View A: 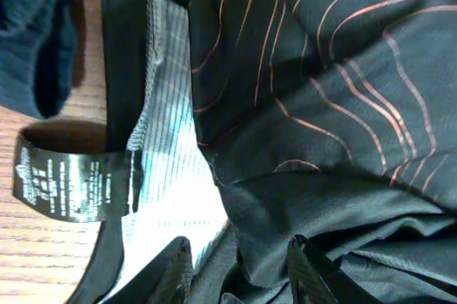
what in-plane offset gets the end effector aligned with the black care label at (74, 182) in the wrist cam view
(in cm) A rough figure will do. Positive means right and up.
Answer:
-6, 2
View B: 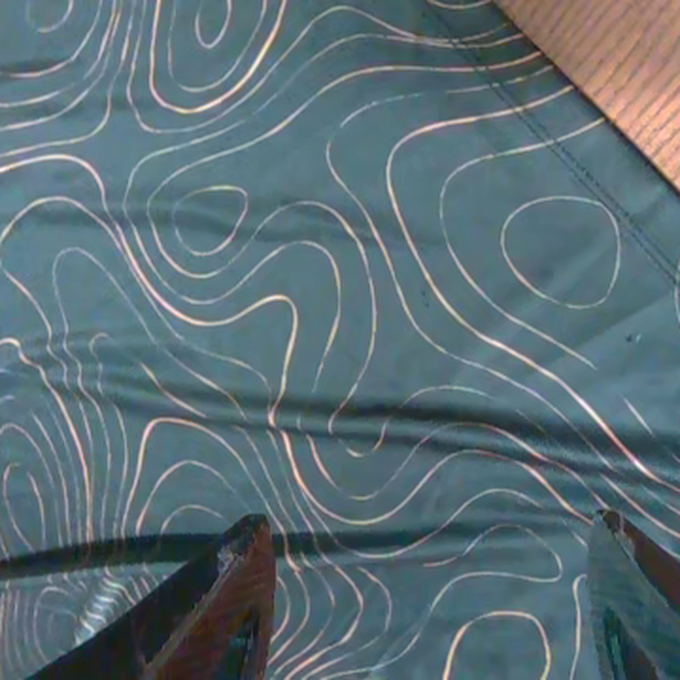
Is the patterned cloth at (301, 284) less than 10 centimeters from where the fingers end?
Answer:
no
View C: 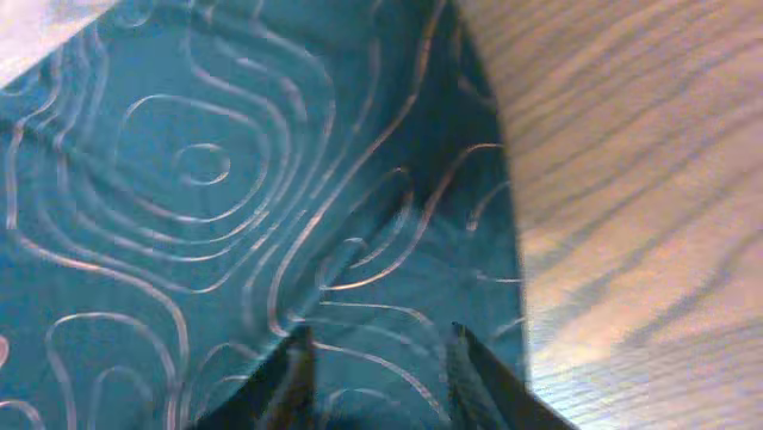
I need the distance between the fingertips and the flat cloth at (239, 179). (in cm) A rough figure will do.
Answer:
12
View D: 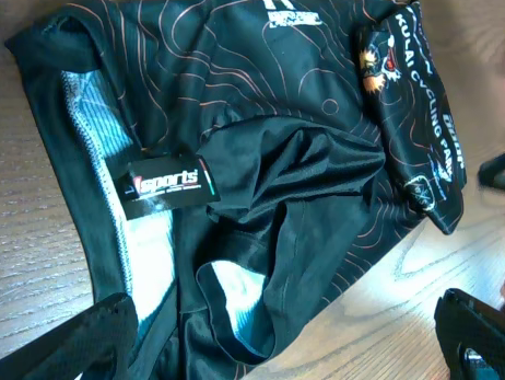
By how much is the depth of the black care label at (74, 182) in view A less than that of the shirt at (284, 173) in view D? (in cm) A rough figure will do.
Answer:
15
